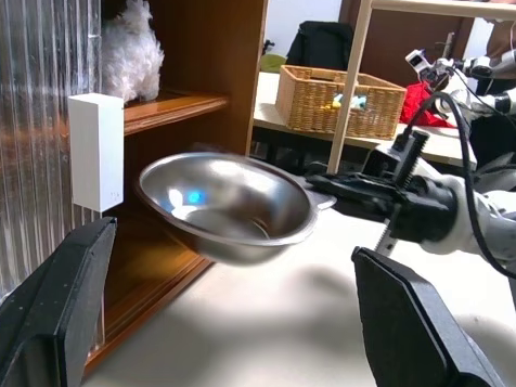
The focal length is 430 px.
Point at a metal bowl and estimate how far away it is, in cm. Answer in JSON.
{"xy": [239, 210], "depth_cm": 35.9}
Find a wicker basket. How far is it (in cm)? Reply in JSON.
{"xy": [307, 94], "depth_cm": 110.5}
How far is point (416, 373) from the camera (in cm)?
7.8
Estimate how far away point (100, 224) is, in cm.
10.0
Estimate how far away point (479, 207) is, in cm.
34.6
